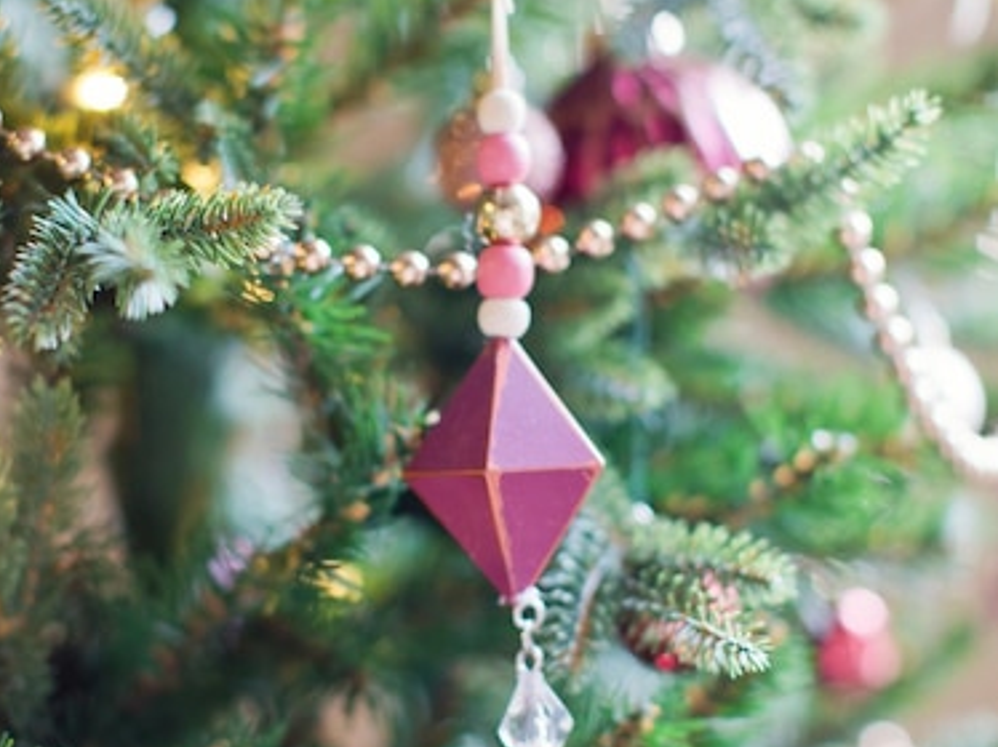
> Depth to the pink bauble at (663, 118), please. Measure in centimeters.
The depth is 66.3 cm.
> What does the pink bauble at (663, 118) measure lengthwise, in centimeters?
Roughly 6.2 cm.
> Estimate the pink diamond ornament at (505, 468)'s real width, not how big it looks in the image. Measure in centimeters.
Close to 4.5 cm.
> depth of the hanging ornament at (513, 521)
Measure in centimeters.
It's about 54.8 cm away.
